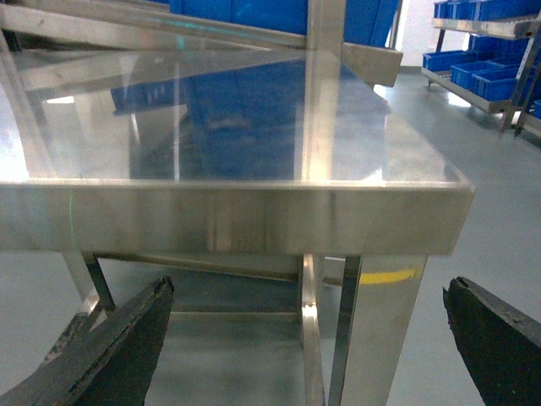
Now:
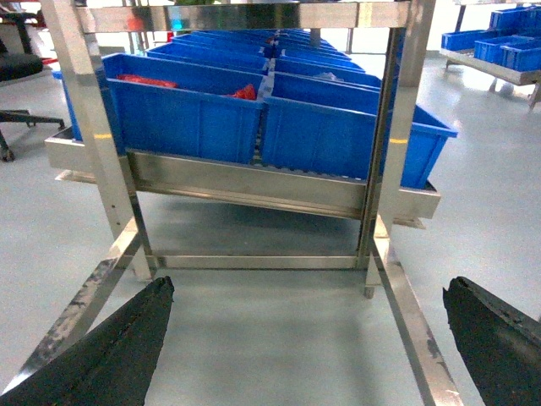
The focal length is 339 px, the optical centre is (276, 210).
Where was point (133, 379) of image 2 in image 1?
on the gripper
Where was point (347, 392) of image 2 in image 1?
out of view
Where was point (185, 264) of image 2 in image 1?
hidden
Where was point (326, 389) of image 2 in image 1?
out of view
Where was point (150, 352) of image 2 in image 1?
on the gripper
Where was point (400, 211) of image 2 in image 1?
[332, 275]
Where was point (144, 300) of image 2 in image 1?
on the gripper
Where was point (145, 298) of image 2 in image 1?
on the gripper
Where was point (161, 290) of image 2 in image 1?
on the gripper
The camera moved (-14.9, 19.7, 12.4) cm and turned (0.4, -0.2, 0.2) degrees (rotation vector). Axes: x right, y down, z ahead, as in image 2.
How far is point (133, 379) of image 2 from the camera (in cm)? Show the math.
In image 1: it moves with the camera, so can't triangulate
Depth ≈ 8.2 cm
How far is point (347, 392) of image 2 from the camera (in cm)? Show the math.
In image 1: out of view, so can't triangulate
Depth ≈ 66.6 cm
